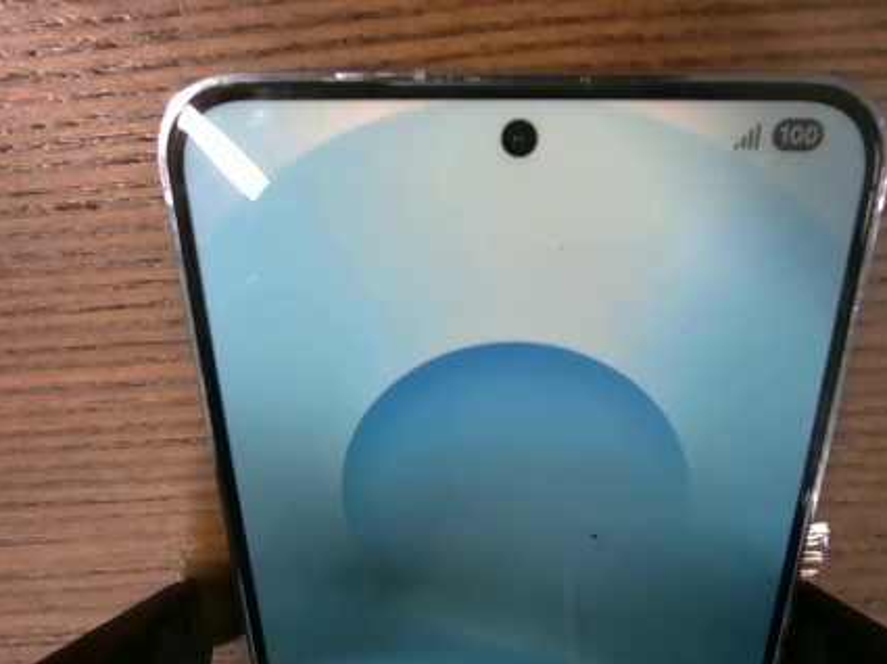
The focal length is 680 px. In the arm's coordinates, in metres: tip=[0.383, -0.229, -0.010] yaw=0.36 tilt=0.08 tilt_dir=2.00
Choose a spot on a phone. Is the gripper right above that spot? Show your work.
Phone: at (522, 268)
Where the gripper would land: (492, 617)
Offset right in the picture ≈ 0.003 m
Offset up in the picture ≈ 0.051 m
Picture right, in the arm's axes = (cos(yaw), sin(yaw)) = (cos(0.36), sin(0.36)) = (0.936, 0.352)
Picture up, in the arm's axes = (-sin(yaw), cos(yaw)) = (-0.352, 0.936)
Move = offset right × picture right + offset up × picture up = 0.003 × (0.936, 0.352) + 0.051 × (-0.352, 0.936) = (-0.015, 0.049) m
Target = tip + move = (0.383, -0.229) + (-0.015, 0.049) = (0.368, -0.180) m
Length of the move = √((-0.015)² + 0.049²) = 0.051 m
Lined up (within 0.02 m)? 0.051 ≥ 0.02, so no
